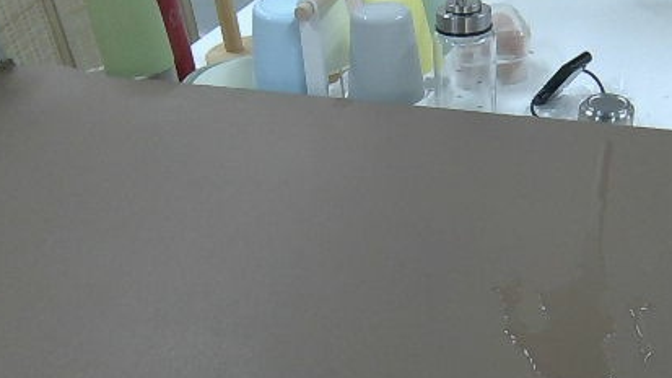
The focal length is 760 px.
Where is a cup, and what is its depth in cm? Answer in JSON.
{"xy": [384, 52], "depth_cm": 69.3}
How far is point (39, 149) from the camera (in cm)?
62.8
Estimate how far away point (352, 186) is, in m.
0.568
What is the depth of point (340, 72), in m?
0.751
